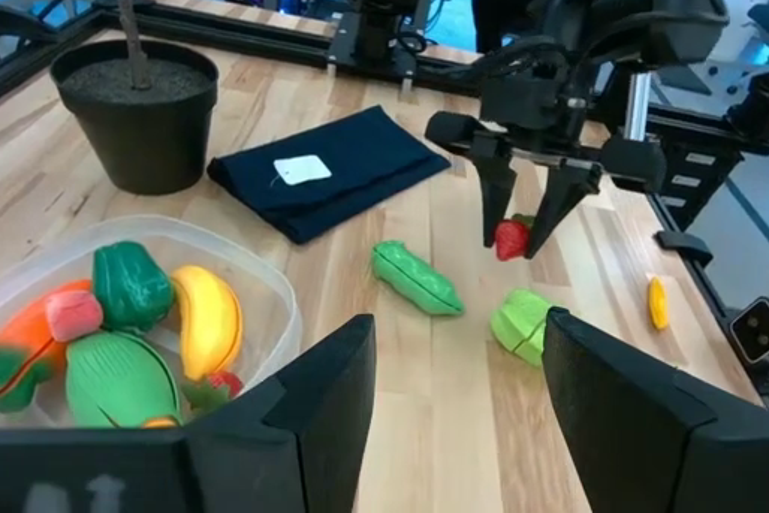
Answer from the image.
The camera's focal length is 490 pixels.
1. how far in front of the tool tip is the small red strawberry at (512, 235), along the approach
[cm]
27.0 centimeters
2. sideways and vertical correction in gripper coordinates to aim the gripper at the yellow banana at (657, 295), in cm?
21.7 centimeters to the right, 13.8 centimeters down
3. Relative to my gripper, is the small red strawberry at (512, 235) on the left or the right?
right
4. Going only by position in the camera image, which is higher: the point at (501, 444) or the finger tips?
the finger tips
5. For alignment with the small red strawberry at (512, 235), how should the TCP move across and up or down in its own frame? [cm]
6.9 centimeters to the right, 6.6 centimeters down
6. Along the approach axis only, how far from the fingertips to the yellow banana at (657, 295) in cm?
31.0 centimeters
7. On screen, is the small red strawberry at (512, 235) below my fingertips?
no
